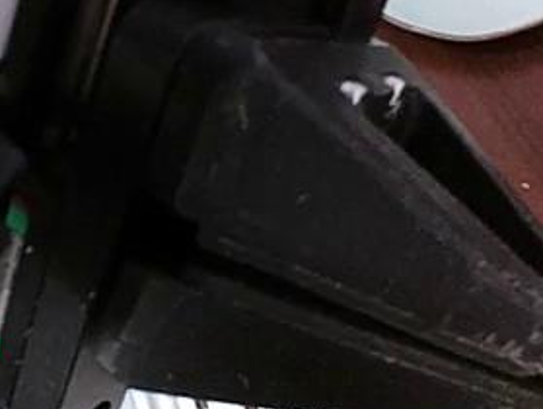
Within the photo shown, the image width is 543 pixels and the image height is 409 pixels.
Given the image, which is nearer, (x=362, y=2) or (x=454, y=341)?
(x=454, y=341)

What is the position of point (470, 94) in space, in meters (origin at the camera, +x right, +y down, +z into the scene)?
(0.130, -0.069, 0.413)

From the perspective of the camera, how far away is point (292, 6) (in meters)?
0.099

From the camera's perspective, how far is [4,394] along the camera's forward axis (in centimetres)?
9.4

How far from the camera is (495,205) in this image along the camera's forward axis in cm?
10.5

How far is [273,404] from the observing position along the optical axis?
0.271 ft

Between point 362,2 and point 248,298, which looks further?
point 362,2

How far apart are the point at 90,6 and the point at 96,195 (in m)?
0.023

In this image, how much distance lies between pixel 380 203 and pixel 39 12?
47mm

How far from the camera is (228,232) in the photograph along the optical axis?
7.4cm

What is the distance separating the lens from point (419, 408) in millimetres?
80

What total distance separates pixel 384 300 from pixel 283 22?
45 millimetres

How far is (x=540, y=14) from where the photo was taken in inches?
15.46

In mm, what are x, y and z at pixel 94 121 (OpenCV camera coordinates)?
(-21, -10, 76)

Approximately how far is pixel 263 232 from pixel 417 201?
0.057 ft

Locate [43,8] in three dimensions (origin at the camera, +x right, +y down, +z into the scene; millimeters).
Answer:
(-28, -24, 76)

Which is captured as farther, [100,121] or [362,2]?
[362,2]

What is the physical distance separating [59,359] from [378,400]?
4.3cm

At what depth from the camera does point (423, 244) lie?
0.235 feet

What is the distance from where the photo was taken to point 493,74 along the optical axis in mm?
413

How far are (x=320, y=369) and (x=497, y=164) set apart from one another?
13.41 inches
